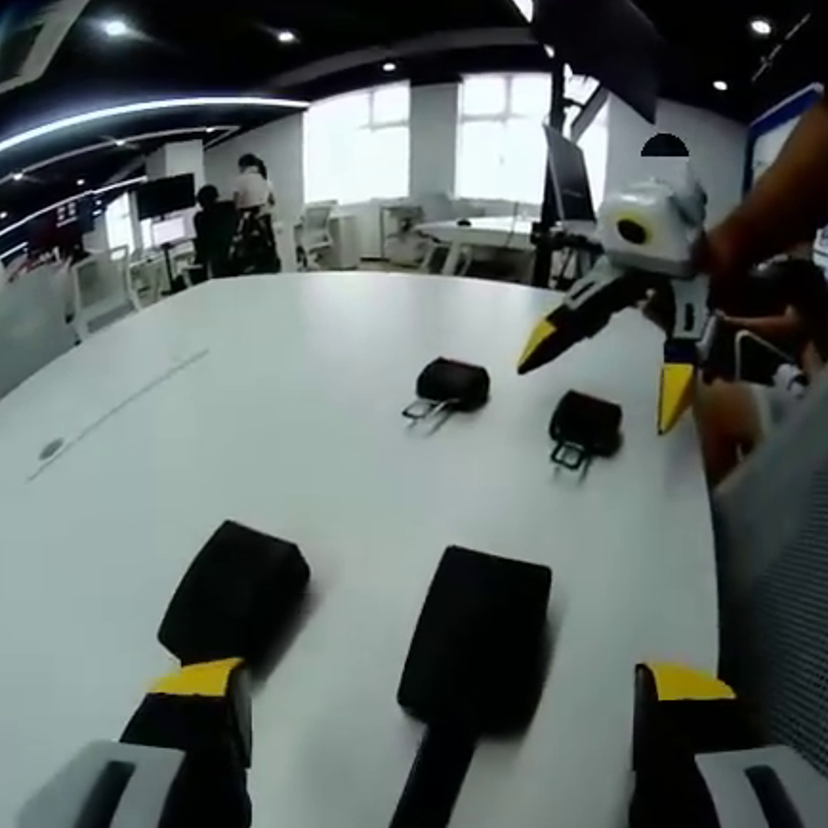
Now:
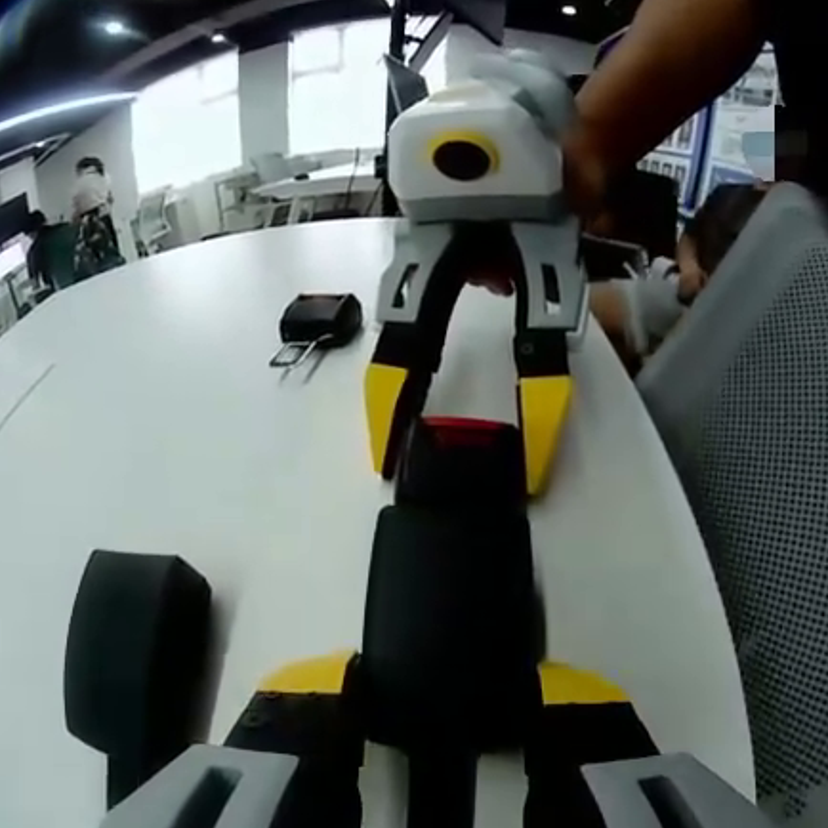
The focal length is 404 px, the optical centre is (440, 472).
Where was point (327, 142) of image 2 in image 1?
[490, 190]
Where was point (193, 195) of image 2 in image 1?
[357, 215]
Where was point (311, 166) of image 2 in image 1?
[474, 212]
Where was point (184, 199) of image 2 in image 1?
[348, 216]
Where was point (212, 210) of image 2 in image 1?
[375, 234]
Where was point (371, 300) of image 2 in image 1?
[501, 371]
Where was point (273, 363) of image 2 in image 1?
[405, 413]
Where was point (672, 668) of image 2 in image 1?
hidden
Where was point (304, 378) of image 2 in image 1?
[429, 431]
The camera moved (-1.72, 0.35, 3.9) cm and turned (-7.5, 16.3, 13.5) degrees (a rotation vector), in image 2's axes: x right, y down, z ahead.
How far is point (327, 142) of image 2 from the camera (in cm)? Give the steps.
Match in image 1: (490, 190)
Lens distortion: too large to triangulate
Estimated depth ≈ 327.4 cm
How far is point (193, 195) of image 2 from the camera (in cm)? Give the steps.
Match in image 1: (357, 215)
Lens distortion: too large to triangulate
Estimated depth ≈ 348.5 cm
